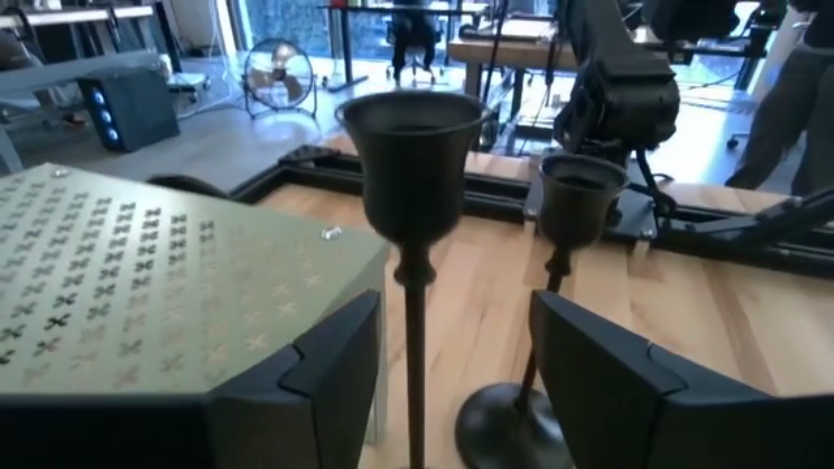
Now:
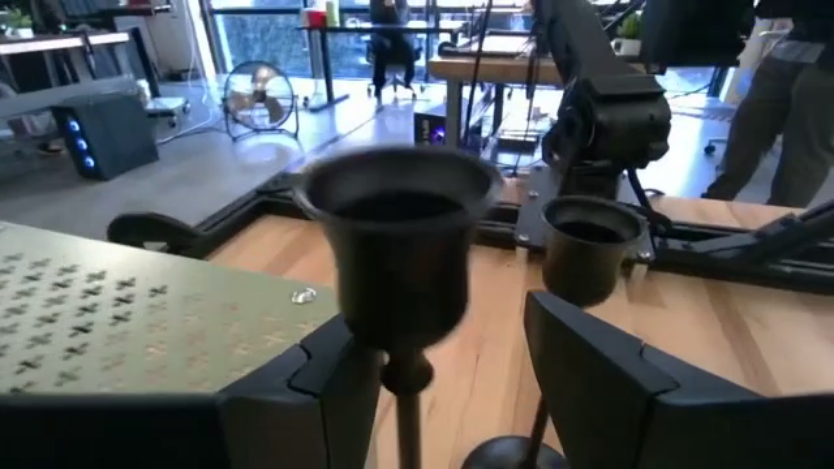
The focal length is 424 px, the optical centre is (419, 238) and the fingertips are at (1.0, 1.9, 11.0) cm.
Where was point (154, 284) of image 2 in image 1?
[203, 220]
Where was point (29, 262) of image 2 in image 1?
[95, 199]
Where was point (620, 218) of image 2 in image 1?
[609, 173]
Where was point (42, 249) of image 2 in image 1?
[104, 190]
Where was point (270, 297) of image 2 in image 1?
[302, 233]
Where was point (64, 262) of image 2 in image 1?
[124, 200]
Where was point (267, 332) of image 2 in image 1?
[301, 259]
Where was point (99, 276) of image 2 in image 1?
[156, 213]
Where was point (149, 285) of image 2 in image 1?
[199, 221]
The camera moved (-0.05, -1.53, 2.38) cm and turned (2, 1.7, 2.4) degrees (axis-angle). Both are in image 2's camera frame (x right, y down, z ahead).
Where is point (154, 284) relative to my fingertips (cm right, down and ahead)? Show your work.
Same point in image 1: (203, 220)
Lens distortion: small
Corrected for the turn = (203, 220) rotated by (-2, -1.7, -2.4) degrees = (187, 244)
Disparity in y = 244 - 284 = -40 px
Pixels from centre = 244 - 238 = 6 px
Depth = (focal length × move down - pixels from centre × move ahead) / disparity = (424 × (-1.53) - 6 × 2.38) / (-40) = (-648.72 - 14.28) / (-40) = -663 / (-40) = 16.6 cm
Right of the camera = (x - centre x) × depth / focal length = (154 - 419) × 16.6 / 424 = -10.4 cm
Down from the camera = (y - centre y) × depth / focal length = (284 - 238) × 16.6 / 424 = 1.8 cm
From the fingertips = (right, down, depth) - fingertips = (-10.4, 1.8, 16.6) - (1.0, 1.9, 11.0) = (-11.4, -0.1, 5.6) cm
Between the fingers? no
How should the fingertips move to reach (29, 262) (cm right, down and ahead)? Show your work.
Same point in image 1: (95, 199)
Lens distortion: small
Corrected for the turn = (95, 199) rotated by (-2, -1.7, -2.4) degrees = (74, 227)
Disparity in x = 74 - 29 = 45 px
Pixels from centre = 74 - 419 = -345 px
Depth = (focal length × move right - pixels from centre × move ahead) / disparity = (424 × (-0.05) - (-345) × 2.38) / 45 = (-21.2 - (-821.1)) / 45 = 799.9 / 45 = 17.8 cm
Right of the camera ≈ -16.7 cm
Down from the camera ≈ 1.0 cm
From the fingertips = (right, down, depth) - fingertips = (-16.7, 1.0, 17.8) - (1.0, 1.9, 11.0) = (-17.7, -0.9, 6.8) cm
Between the fingers? no
